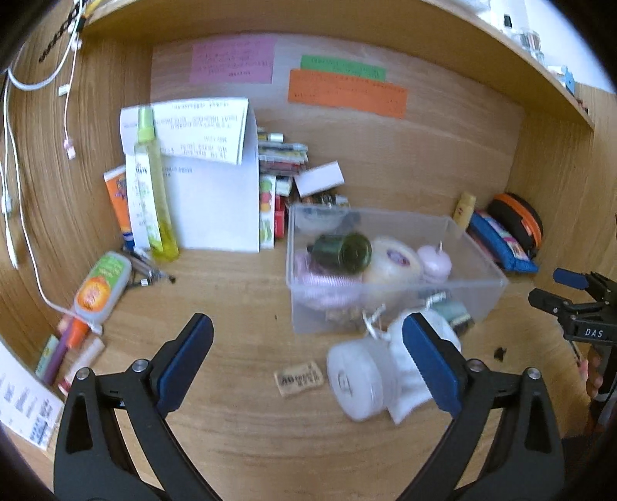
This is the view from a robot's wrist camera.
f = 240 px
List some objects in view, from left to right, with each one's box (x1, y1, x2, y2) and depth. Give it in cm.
- orange tube: [103, 166, 134, 250]; 24.6 cm
- yellow bottle: [135, 107, 179, 261]; 28.5 cm
- small beige label: [274, 361, 324, 397]; 17.8 cm
- clear plastic bin: [286, 204, 508, 333]; 20.6 cm
- orange sticky note: [288, 69, 408, 118]; 32.7 cm
- dark green bottle: [307, 232, 372, 275]; 21.6 cm
- white round container: [327, 336, 401, 421]; 13.7 cm
- white round container: [362, 236, 424, 311]; 22.4 cm
- yellow bottle: [452, 192, 476, 230]; 41.8 cm
- blue pouch: [469, 211, 539, 273]; 30.3 cm

